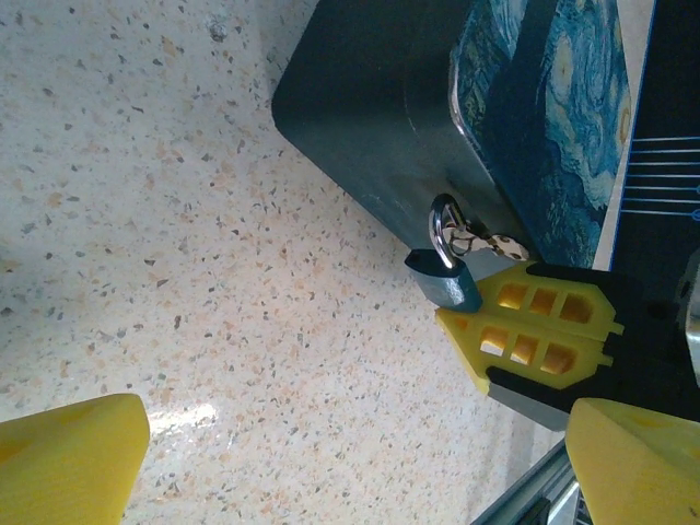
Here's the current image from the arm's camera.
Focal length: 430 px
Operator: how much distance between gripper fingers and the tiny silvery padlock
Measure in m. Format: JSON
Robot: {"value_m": 0.072}
